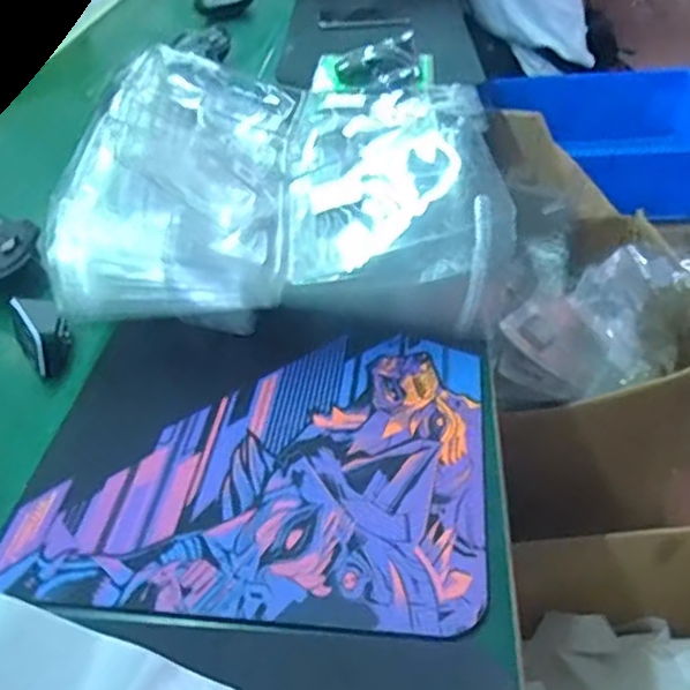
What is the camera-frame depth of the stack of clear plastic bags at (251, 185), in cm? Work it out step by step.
Edge pixels: (51, 199), (516, 211)
True size across the view ≈ 42.4 cm
Size in the image = √((516 − 51)² + (211 − 199)²) = 465 px
Focal length ≈ 720 px
Depth = focal length × true size / size in the image = 720 × 42.4 / 465 = 65.7 cm
